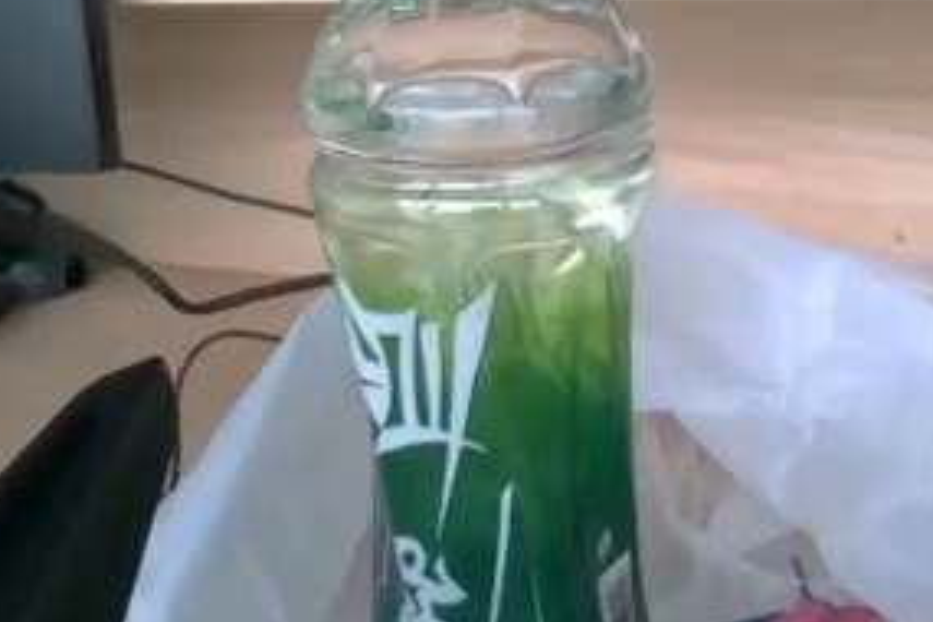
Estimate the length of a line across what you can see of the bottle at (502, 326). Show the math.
True size ≈ 5.7 cm
Opposite edges: (346, 328), (631, 326)
Size in the image = √((631 - 346)² + (328 - 326)²) = 285 px
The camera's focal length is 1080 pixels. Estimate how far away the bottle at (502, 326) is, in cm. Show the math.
Depth = focal length × true size / size in the image = 1080 × 5.7 / 285 = 21.6 cm
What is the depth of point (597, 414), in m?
0.221
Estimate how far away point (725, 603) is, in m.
0.330
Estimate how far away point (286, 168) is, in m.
0.556
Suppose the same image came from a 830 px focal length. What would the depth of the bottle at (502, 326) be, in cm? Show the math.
Depth = focal length × true size / size in the image = 830 × 5.7 / 285 = 16.6 cm
